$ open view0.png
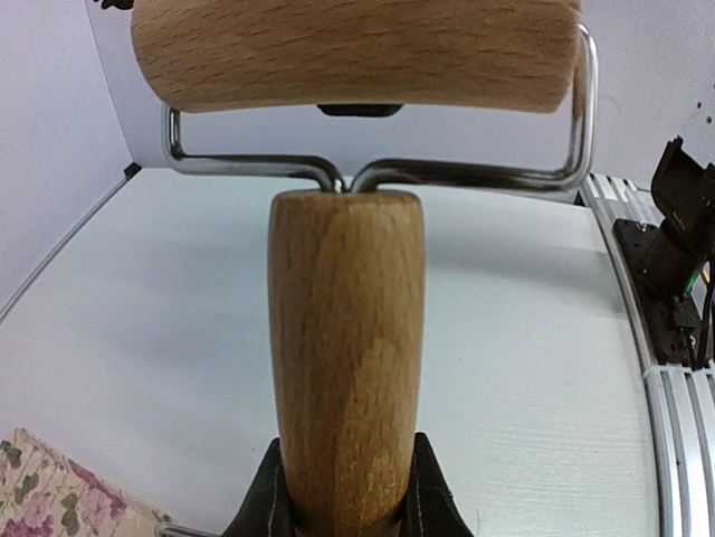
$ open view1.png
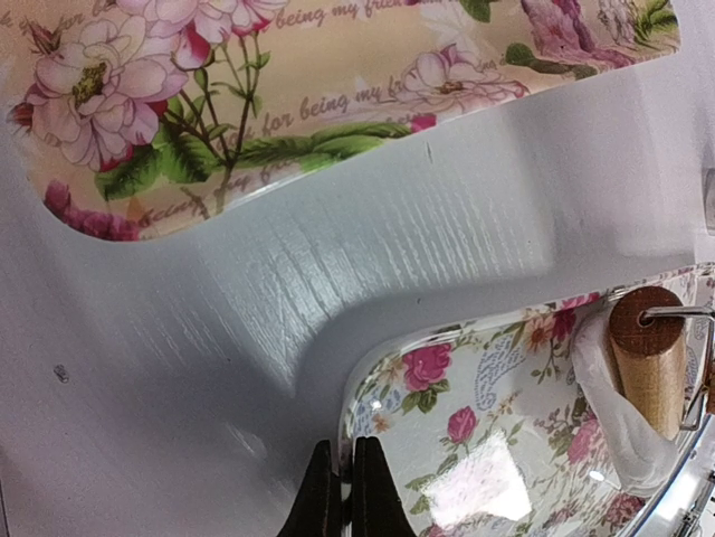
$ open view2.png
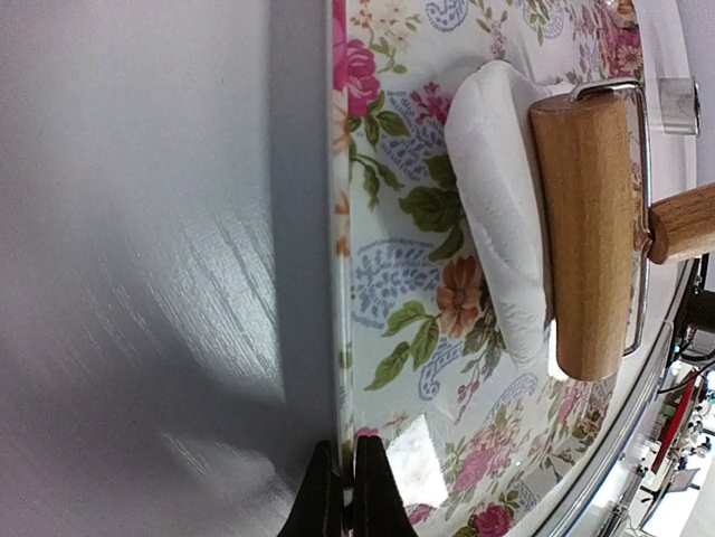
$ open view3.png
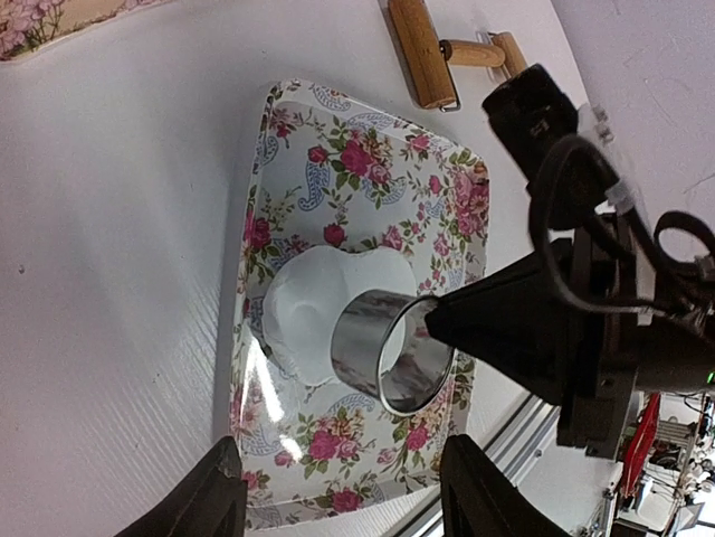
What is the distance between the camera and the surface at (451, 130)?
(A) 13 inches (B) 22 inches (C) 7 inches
(A) 13 inches
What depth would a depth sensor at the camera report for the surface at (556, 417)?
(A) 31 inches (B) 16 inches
(B) 16 inches
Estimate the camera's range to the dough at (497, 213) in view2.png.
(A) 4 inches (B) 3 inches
(A) 4 inches
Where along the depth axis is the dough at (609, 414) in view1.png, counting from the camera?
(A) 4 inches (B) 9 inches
(A) 4 inches
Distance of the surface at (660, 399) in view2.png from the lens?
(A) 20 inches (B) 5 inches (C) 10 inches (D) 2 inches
(A) 20 inches
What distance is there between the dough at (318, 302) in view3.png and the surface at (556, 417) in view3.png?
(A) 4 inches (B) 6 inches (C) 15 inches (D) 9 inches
(C) 15 inches
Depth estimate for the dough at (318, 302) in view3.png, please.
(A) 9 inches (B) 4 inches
(A) 9 inches
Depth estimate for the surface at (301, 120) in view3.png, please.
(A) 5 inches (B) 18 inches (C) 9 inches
(C) 9 inches
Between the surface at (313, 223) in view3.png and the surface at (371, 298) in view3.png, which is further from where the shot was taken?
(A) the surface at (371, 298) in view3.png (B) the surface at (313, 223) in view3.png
(B) the surface at (313, 223) in view3.png
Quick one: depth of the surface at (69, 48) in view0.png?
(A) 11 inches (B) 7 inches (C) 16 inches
(C) 16 inches
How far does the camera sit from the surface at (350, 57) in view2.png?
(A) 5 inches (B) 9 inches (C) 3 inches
(C) 3 inches
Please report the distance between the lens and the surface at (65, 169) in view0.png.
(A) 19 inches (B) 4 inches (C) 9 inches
(A) 19 inches
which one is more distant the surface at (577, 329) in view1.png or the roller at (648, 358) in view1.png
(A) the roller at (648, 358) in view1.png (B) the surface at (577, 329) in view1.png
(B) the surface at (577, 329) in view1.png
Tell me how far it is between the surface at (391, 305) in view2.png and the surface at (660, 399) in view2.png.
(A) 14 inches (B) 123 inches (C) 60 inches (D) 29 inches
(D) 29 inches
